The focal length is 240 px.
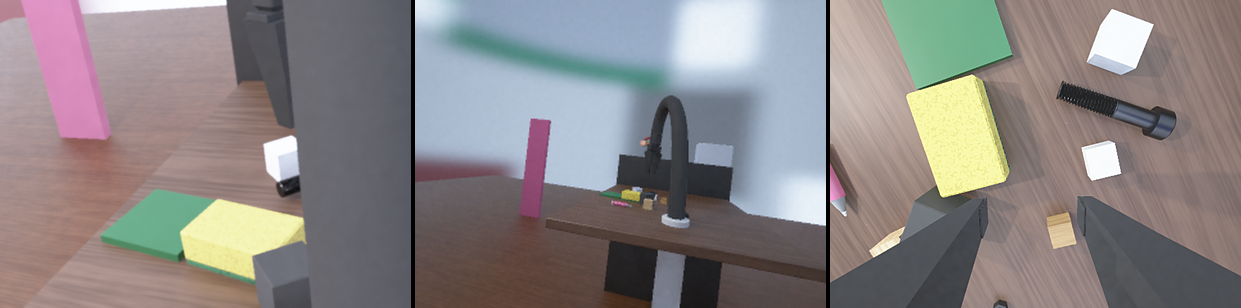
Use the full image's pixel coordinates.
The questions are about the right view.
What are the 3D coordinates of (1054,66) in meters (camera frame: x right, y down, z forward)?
(0.019, -0.091, 0.251)

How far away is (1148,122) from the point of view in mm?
235

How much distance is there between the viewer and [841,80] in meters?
0.26

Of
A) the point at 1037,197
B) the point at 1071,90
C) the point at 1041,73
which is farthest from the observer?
the point at 1037,197

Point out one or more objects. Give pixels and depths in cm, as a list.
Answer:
- sponge (959, 135): 22.5 cm
- block (1101, 160): 24.6 cm
- tile (945, 28): 23.7 cm
- cube (1061, 231): 25.4 cm
- bolt (1121, 110): 23.3 cm

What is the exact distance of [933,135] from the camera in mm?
225

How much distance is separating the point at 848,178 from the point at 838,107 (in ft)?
0.27

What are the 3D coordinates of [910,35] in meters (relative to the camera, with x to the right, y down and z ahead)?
(-0.125, -0.118, 0.239)

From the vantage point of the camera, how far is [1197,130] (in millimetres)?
261

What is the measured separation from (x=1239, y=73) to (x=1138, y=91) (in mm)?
102

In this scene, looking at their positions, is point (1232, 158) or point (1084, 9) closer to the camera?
point (1084, 9)

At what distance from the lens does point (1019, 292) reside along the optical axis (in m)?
0.30

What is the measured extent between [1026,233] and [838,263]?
234 millimetres

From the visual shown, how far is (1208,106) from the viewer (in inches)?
10.09

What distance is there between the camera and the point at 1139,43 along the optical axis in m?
0.21

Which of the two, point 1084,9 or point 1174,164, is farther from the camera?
point 1174,164

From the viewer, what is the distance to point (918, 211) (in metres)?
0.22

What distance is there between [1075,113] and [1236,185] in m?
0.20
